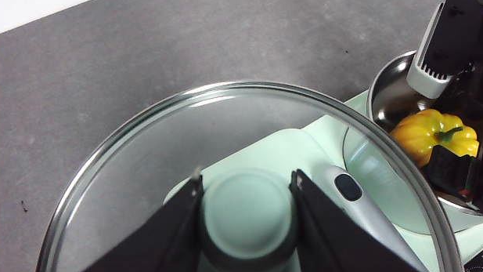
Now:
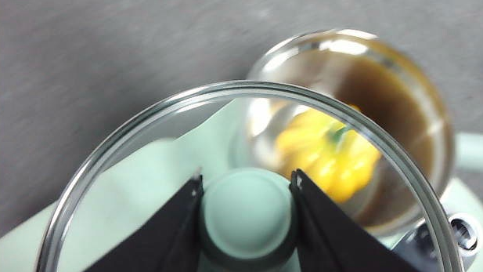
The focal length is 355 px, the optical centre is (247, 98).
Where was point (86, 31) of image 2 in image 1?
[215, 44]
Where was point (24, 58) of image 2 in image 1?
[169, 62]
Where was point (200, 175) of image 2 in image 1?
on the gripper
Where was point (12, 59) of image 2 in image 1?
[160, 63]
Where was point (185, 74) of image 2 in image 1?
[295, 83]
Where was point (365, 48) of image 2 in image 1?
hidden
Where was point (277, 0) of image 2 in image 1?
[375, 26]
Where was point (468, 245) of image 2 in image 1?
out of view
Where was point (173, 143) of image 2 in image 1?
[296, 134]
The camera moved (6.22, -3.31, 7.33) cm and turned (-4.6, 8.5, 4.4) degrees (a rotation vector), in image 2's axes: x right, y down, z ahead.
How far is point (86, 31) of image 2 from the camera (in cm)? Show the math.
In image 1: (215, 44)
Lens distortion: small
Without the rotation = (215, 44) rotated by (4.6, -8.5, -4.4) degrees = (154, 17)
Shift in x = 154 − 86 = 68 px
Pixels from centre = 154 − 247 = -93 px
Depth = (focal length × move right − pixels from centre × move ahead) / shift = (355 × 6.22 − (-93) × 7.33) / 68 = (2208.1 − (-681.69)) / 68 = 2889.79 / 68 = 42.5 cm
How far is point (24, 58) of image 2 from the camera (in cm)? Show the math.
In image 1: (169, 62)
Lens distortion: small
Without the rotation = (169, 62) rotated by (4.6, -8.5, -4.4) degrees = (106, 39)
Shift in x = 106 − 24 = 82 px
Pixels from centre = 106 − 247 = -141 px
Depth = (focal length × move right − pixels from centre × move ahead) / shift = (355 × 6.22 − (-141) × 7.33) / 82 = (2208.1 − (-1033.53)) / 82 = 3241.63 / 82 = 39.5 cm
